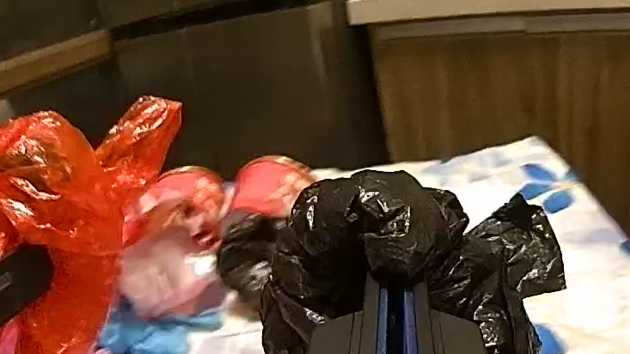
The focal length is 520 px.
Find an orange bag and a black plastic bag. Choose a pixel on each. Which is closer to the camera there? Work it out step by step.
Orange bag: at (20, 180), depth ≈ 14.5 cm
Black plastic bag: at (368, 223), depth ≈ 12.0 cm
Depths: 12.0 < 14.5
Closer to the camera: black plastic bag
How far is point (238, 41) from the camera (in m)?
1.02
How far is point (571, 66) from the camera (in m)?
0.87
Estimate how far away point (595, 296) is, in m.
0.32
